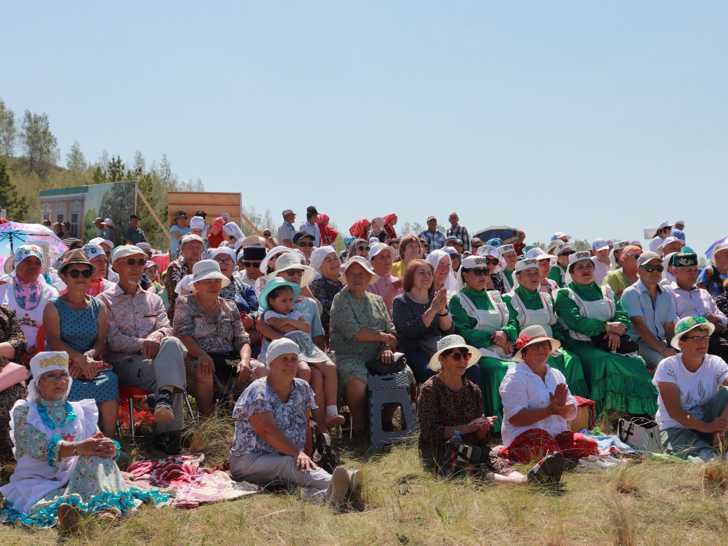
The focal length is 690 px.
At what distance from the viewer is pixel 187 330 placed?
5817 mm

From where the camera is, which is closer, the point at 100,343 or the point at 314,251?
the point at 100,343

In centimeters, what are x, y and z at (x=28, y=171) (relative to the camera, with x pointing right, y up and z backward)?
(-2333, 704, -4853)

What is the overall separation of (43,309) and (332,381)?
242 cm

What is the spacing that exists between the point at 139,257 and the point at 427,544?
3444mm

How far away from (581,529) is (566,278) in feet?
19.6

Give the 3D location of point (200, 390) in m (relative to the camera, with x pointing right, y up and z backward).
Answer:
(-1.34, -0.97, -5.69)

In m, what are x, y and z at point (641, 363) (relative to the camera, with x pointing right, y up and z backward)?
(2.63, -0.86, -6.47)

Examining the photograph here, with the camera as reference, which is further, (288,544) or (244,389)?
(244,389)

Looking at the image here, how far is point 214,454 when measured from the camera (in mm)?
5352

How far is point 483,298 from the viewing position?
654 cm

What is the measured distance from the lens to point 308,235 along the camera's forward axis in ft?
29.3

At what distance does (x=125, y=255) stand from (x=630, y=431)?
4.39 meters

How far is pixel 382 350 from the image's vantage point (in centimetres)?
604

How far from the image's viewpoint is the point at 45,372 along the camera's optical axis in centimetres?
434

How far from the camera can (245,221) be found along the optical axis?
20708mm

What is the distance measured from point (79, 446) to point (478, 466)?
8.52ft

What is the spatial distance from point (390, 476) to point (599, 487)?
144 centimetres

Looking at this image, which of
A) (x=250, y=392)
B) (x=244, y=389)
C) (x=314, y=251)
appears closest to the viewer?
(x=250, y=392)

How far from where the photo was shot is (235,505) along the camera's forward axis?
14.4 feet

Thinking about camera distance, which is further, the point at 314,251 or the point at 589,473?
the point at 314,251

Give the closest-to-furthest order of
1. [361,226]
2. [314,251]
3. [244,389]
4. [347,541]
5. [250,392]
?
[347,541] < [250,392] < [244,389] < [314,251] < [361,226]

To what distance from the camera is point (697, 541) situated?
3637 millimetres
